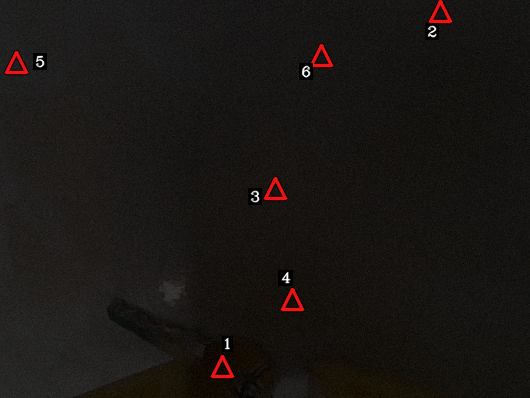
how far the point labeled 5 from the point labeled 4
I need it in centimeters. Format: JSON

{"result_cm": 5.3}

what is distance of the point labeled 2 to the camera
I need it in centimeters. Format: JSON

{"result_cm": 6.4}

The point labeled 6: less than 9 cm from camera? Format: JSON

{"result": true}

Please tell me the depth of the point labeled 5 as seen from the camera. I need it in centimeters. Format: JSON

{"result_cm": 8.1}

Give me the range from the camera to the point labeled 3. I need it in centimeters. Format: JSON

{"result_cm": 7.9}

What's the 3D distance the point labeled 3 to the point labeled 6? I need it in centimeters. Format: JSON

{"result_cm": 1.9}

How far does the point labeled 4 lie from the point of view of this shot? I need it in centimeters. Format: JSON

{"result_cm": 8.7}

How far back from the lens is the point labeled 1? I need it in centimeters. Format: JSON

{"result_cm": 9.5}

